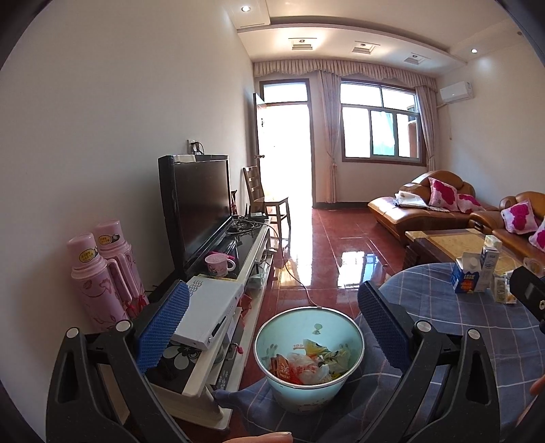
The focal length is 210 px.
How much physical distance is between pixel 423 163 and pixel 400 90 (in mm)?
1548

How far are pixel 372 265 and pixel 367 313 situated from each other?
1.94 meters

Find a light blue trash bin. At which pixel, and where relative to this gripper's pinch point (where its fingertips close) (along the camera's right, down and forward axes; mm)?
(308,354), offset (86, 279, 299)

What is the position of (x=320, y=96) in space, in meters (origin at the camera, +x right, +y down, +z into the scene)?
(0.832, -2.250, 3.153)

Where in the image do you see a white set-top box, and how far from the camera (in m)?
[209, 311], 0.614 m

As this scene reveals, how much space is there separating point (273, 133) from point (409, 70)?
10.255 ft

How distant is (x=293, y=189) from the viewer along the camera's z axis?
3783 millimetres

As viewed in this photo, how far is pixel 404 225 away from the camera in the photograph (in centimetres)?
191.3

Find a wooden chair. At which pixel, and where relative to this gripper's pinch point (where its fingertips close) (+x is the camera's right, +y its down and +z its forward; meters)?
(259, 194), offset (-0.175, -0.433, 2.685)

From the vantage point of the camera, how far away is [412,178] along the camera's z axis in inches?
132.94

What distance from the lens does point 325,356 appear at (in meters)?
0.41

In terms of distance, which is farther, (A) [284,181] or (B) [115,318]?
(A) [284,181]

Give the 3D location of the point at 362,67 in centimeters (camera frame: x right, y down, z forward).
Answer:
(163.5, -285.1, 277.7)

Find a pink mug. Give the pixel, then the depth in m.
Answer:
(218,265), 0.890 m

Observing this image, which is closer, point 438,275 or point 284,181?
point 438,275

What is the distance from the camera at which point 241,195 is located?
2403mm

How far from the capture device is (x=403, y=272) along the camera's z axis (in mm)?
525

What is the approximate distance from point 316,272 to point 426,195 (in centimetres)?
190.2

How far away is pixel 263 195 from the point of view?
2.87 meters

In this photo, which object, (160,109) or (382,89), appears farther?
(382,89)

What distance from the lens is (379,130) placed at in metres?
3.30

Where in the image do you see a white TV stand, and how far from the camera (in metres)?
(218, 341), 0.548 metres
